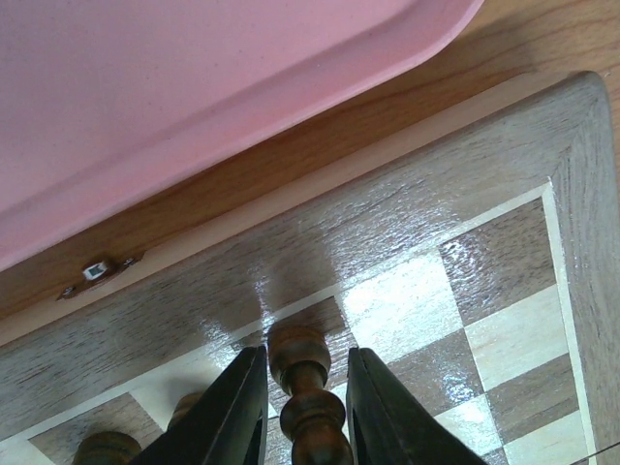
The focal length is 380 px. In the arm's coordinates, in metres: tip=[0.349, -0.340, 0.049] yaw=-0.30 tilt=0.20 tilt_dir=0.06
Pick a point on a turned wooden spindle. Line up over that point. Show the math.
Turned wooden spindle: at (300, 360)
Where the gripper would land: (309, 370)
Gap right in the picture ≈ -0.002 m
Gap up in the picture ≈ 0.004 m
Picture right, in the arm's axes = (cos(yaw), sin(yaw)) = (cos(-0.30), sin(-0.30)) = (0.955, -0.296)
Picture up, in the arm's axes = (-sin(yaw), cos(yaw)) = (0.296, 0.955)
Move = gap right · picture right + gap up · picture up = -0.002 · (0.955, -0.296) + 0.004 · (0.296, 0.955) = (-0.001, 0.004) m
Goal = tip + move = (0.349, -0.340) + (-0.001, 0.004) = (0.348, -0.336) m
Distance to move = √((-0.001)² + 0.004²) = 0.004 m
Lined up before the move (within 0.02 m)? 0.004 < 0.02, so yes
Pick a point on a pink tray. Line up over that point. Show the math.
Pink tray: at (128, 96)
Where the gripper would land: (309, 370)
Gap right in the picture ≈ -0.041 m
Gap up in the picture ≈ 0.065 m
Picture right, in the arm's axes = (cos(yaw), sin(yaw)) = (cos(-0.30), sin(-0.30)) = (0.955, -0.296)
Picture up, in the arm's axes = (-sin(yaw), cos(yaw)) = (0.296, 0.955)
Move = gap right · picture right + gap up · picture up = -0.041 · (0.955, -0.296) + 0.065 · (0.296, 0.955) = (-0.020, 0.074) m
Goal = tip + move = (0.349, -0.340) + (-0.020, 0.074) = (0.329, -0.266) m
Distance to move = √((-0.020)² + 0.074²) = 0.077 m
Lined up before the move (within 0.02 m)? 0.077 ≥ 0.02, so no
